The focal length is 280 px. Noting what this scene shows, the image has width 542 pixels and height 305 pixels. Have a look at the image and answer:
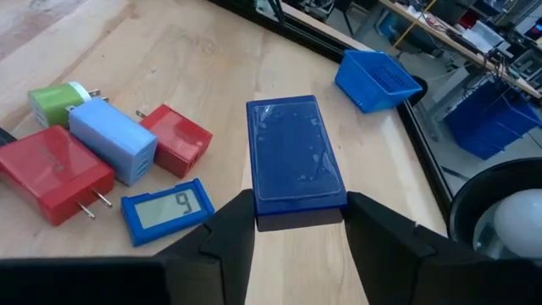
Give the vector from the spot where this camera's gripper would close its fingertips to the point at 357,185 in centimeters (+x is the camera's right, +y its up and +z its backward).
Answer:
(9.9, -2.1, -24.1)

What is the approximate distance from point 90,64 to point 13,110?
0.287 ft

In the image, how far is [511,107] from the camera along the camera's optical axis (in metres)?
2.42

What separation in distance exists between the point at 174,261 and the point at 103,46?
34.9 centimetres

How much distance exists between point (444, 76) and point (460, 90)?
0.89 metres

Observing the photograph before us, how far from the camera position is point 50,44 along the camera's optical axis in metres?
0.28

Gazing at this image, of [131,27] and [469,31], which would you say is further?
[469,31]

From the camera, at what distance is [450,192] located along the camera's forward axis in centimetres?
39.9

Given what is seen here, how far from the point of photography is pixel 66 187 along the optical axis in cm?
17.6

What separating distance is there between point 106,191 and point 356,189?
0.882ft

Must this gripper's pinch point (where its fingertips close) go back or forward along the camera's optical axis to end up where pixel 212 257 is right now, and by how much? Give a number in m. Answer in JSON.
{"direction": "back", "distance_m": 0.052}

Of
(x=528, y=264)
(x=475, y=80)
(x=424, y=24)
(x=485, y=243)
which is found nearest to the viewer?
(x=528, y=264)

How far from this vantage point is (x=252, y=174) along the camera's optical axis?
0.11 meters

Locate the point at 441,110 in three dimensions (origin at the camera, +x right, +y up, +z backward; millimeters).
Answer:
(1804, 464, -2890)

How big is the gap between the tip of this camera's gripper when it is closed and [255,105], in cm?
5.3

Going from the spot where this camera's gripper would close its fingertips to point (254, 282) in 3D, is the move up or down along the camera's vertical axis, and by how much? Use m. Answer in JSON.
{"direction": "down", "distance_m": 0.084}

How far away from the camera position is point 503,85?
251.1 cm

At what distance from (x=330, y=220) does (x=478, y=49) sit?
8.963ft

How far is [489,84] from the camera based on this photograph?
8.679 feet

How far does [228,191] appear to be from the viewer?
260 mm

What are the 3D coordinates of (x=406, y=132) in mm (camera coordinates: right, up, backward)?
(250, 40, -506)

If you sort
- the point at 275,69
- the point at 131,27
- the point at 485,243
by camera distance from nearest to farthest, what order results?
the point at 485,243 < the point at 131,27 < the point at 275,69

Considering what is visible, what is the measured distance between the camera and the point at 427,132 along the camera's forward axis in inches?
105.64

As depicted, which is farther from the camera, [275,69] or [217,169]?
[275,69]

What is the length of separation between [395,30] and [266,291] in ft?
11.87

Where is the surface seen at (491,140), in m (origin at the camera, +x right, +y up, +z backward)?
(2.161, 0.138, -2.666)

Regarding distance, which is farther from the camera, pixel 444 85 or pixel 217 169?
pixel 444 85
